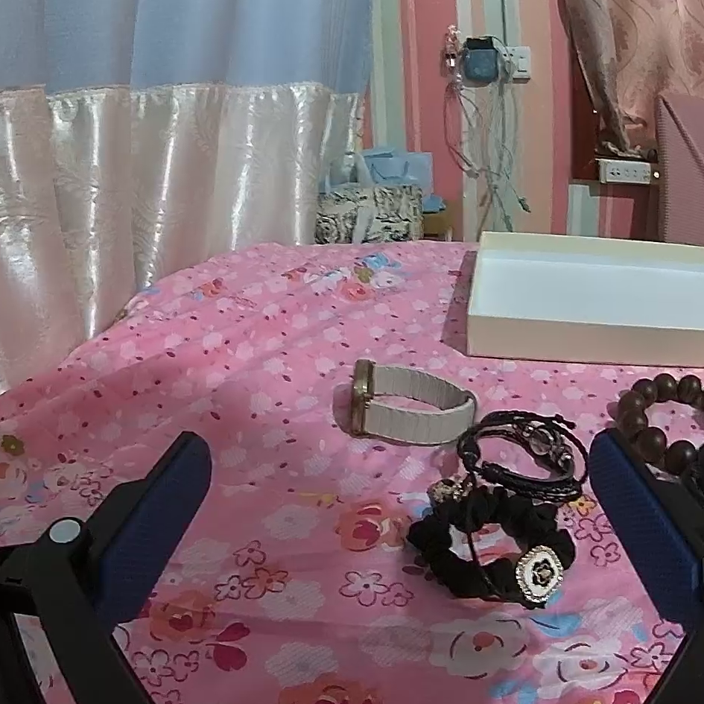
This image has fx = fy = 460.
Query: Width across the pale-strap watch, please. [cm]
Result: 7.0 centimeters
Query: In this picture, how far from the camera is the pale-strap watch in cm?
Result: 24.6 centimeters
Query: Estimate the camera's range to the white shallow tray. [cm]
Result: 43.5 centimeters
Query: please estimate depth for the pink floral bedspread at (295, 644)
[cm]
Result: 13.7 centimeters
